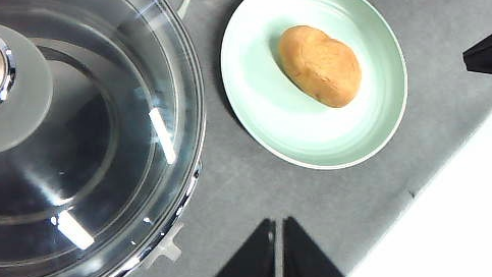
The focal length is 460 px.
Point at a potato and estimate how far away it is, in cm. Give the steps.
Location: (319, 64)
Opposite edges: (278, 41), (359, 88)
Apparent size = √((359 - 278)² + (88 - 41)²) = 94 px
Real size ≈ 9.3 cm
Distance = focal length × real size / apparent size = 460 × 9.3 / 94 = 45.5 cm
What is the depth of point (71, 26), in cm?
36.7
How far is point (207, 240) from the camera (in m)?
0.419
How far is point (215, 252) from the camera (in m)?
0.419
